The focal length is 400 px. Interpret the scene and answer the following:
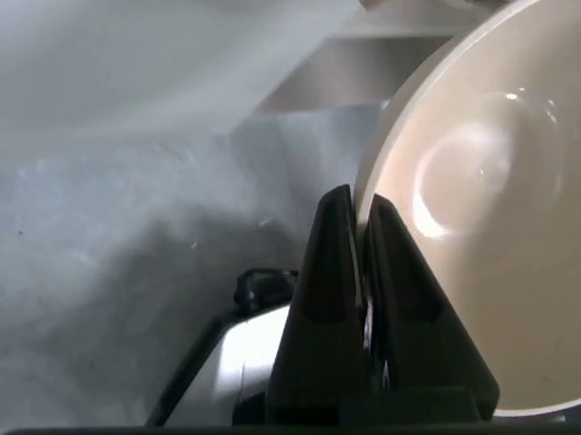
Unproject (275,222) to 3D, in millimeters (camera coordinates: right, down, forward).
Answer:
(-27, 11, 772)

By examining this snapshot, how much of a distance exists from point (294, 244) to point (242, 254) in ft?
0.35

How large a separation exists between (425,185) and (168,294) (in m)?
0.62

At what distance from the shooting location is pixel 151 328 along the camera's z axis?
2.274ft

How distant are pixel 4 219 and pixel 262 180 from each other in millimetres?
398

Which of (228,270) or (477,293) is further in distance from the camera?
(228,270)

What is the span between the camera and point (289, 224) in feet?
2.57

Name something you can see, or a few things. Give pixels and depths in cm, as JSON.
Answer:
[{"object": "bowl", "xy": [546, 207], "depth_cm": 16.8}]

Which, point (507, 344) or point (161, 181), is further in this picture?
point (161, 181)

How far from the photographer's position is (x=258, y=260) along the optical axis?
76.0 centimetres

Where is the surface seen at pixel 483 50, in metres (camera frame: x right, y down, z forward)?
(0.063, -0.055, 0.124)

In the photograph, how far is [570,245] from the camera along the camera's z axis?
0.549 ft

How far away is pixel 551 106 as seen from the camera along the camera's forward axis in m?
0.15

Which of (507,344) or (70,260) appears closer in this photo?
(507,344)

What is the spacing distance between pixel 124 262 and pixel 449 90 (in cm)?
64.0

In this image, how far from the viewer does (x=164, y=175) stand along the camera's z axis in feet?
2.25

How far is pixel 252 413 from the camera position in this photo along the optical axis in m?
0.50

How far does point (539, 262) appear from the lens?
17.0 centimetres
